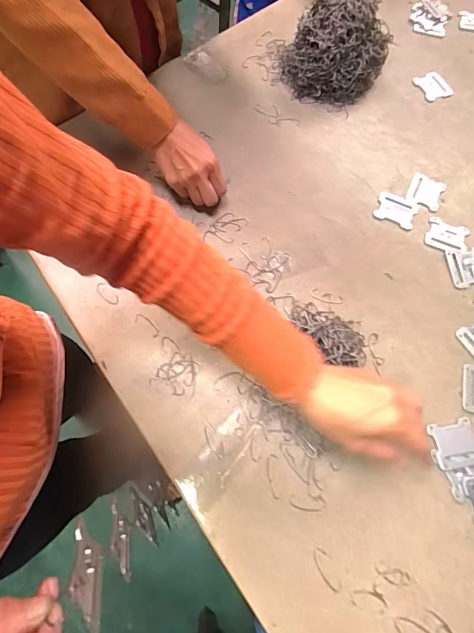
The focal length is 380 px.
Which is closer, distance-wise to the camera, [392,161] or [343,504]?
[343,504]

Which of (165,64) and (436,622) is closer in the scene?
(436,622)

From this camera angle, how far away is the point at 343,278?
0.506 m

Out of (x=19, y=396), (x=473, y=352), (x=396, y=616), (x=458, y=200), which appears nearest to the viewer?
(x=19, y=396)

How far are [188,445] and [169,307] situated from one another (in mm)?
188

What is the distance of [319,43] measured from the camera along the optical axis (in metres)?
0.519

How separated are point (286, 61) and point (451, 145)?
0.293 meters

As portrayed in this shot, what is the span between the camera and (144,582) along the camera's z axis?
1.151 meters

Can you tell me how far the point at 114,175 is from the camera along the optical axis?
257 millimetres

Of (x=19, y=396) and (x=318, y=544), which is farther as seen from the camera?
(x=318, y=544)

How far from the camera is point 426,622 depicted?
0.429 metres

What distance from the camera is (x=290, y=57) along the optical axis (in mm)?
568

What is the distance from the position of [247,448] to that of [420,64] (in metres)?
0.683

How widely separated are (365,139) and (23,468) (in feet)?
1.980

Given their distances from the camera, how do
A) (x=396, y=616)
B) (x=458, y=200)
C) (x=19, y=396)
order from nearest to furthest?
1. (x=19, y=396)
2. (x=396, y=616)
3. (x=458, y=200)

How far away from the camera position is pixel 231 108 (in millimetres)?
576

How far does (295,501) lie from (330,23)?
62.9cm

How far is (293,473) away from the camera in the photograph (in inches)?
17.68

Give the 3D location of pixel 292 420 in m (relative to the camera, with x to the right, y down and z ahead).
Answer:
(0.058, 0.107, 0.460)

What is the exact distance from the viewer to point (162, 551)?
1172 millimetres

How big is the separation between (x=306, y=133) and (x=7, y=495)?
584mm

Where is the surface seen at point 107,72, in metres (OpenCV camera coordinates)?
(-0.142, -0.268, 0.363)

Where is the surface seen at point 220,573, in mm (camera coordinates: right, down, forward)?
(-54, 654, 1158)
